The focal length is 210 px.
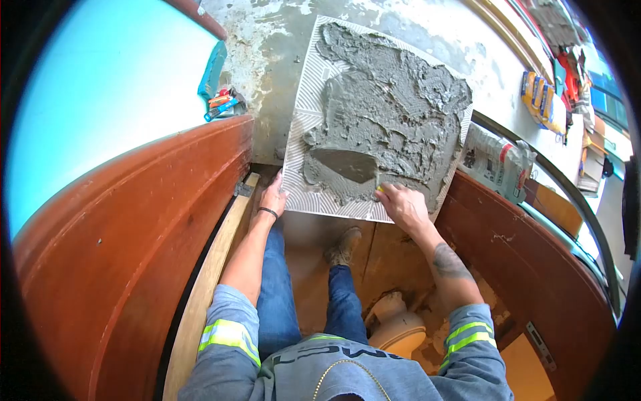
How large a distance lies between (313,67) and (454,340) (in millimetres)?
672

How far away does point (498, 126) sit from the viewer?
0.567m

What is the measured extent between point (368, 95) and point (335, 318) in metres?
0.726

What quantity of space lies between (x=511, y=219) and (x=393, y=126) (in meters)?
0.453

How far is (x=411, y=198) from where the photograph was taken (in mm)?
423

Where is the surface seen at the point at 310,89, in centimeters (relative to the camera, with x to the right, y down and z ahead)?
(-3.9, -30.7, 47.4)

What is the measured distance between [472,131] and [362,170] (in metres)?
0.546

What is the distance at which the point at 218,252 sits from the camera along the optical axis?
41.5cm

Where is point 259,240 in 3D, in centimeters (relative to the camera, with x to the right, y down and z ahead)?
(-14.9, 7.5, 44.4)

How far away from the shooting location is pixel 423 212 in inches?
16.60

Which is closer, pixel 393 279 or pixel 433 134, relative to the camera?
pixel 433 134

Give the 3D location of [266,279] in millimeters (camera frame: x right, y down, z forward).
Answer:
(-165, 203, 538)

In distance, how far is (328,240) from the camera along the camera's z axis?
3.835ft

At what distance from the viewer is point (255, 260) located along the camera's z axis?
1.354 feet

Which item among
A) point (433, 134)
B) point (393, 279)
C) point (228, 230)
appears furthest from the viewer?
point (393, 279)

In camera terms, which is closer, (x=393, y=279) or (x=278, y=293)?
(x=278, y=293)

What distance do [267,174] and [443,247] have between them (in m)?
0.826

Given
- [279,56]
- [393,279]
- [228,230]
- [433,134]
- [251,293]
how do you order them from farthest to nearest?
[393,279], [279,56], [433,134], [228,230], [251,293]

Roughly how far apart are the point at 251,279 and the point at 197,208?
0.177 metres

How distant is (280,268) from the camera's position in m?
0.593

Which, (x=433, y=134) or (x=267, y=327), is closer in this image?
(x=267, y=327)

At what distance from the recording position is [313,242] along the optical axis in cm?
120.3

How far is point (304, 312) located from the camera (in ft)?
4.620
